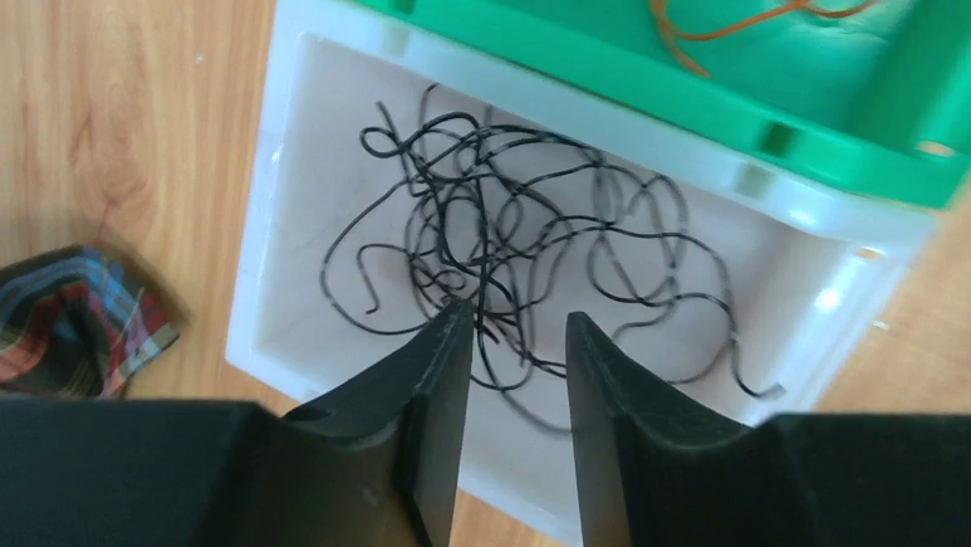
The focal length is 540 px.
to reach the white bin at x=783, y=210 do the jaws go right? yes
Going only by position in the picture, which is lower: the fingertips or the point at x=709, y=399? the point at x=709, y=399
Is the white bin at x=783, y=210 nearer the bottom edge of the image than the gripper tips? no
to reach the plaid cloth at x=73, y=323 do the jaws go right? no
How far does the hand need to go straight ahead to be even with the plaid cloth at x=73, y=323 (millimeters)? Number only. 76
